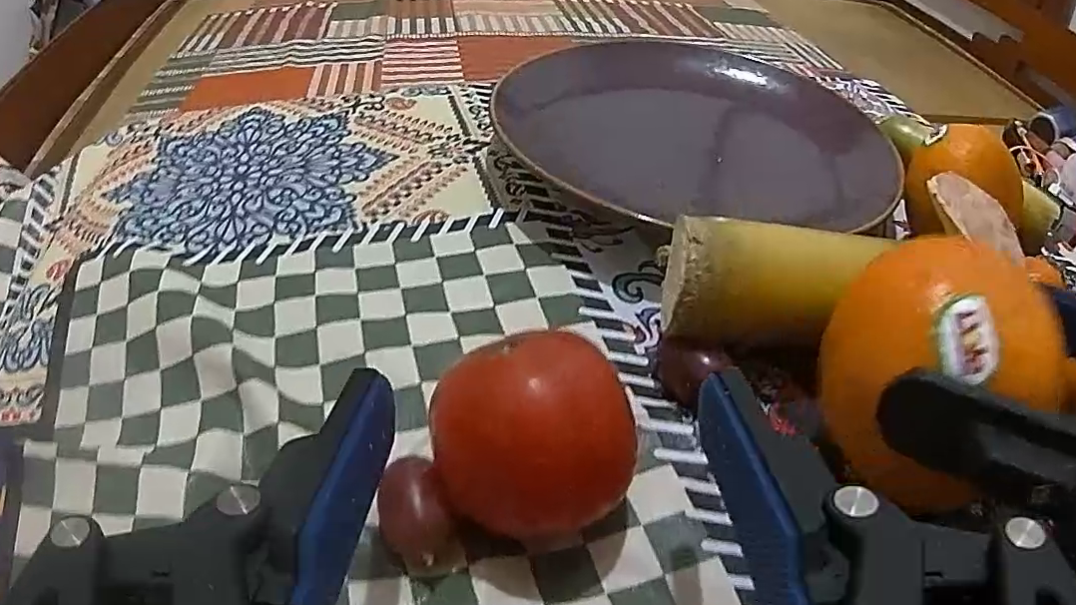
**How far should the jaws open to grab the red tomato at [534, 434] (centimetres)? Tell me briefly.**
The width of the red tomato at [534, 434] is 4.5 cm.

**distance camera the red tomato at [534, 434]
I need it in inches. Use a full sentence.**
Relative to the camera, the red tomato at [534, 434] sits at a depth of 4.6 in.

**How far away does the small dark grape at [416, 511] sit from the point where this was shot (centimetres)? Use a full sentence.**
The small dark grape at [416, 511] appears at a camera distance of 12.6 cm.

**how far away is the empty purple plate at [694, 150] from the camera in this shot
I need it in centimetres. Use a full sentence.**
The empty purple plate at [694, 150] sits 28.1 cm from the camera.

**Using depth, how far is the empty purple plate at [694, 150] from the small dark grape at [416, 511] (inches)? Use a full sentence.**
Measured point to point, the empty purple plate at [694, 150] and the small dark grape at [416, 511] are 8.2 in apart.

